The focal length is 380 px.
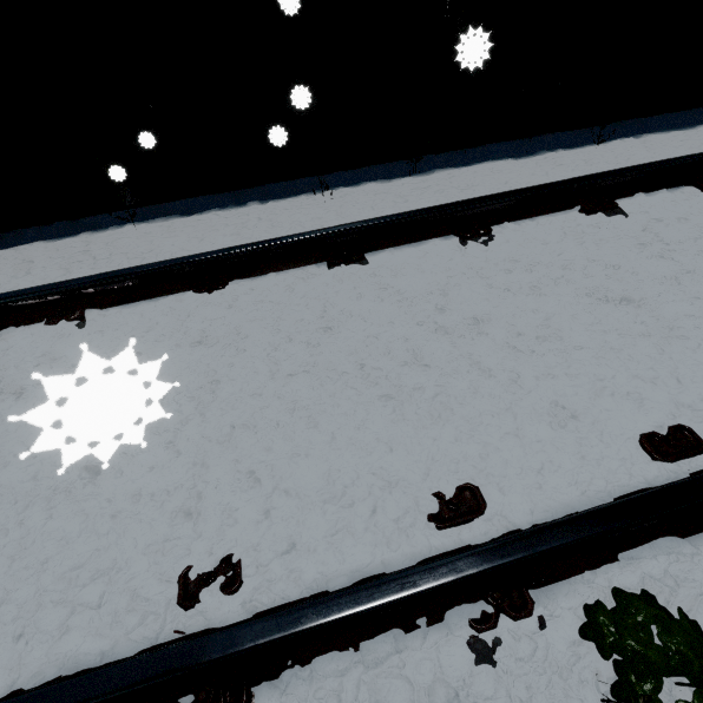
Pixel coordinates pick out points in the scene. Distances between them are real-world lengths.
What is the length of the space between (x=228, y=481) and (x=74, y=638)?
624 mm

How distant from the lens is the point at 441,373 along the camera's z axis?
182 centimetres

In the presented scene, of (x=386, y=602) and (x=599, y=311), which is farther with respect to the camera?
(x=599, y=311)

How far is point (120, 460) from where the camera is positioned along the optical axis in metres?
1.66

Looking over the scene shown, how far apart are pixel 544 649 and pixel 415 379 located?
3.54 feet

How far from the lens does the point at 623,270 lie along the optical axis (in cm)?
225

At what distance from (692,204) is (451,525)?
9.84 feet

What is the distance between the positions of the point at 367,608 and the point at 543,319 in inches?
65.8

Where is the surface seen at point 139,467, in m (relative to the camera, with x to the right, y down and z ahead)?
(-0.89, 0.49, 1.61)

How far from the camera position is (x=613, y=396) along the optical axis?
1.64 metres

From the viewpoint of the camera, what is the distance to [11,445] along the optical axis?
5.86ft

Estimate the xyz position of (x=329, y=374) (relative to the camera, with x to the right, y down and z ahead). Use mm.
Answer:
(-107, 116, 1879)

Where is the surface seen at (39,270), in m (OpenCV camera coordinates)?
(-2.27, -0.59, 2.82)

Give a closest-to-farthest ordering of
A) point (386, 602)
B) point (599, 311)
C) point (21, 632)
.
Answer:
point (386, 602), point (21, 632), point (599, 311)

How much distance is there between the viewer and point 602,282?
2210 millimetres

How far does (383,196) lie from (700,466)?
2.76m

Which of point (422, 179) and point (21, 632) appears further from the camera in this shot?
point (422, 179)

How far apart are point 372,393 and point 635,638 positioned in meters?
1.17

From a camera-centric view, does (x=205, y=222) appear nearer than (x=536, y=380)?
No

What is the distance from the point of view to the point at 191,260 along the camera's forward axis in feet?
7.89

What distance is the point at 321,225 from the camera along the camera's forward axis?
293cm

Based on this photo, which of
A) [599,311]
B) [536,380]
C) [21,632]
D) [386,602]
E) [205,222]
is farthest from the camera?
[205,222]

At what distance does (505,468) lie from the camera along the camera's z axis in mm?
1433
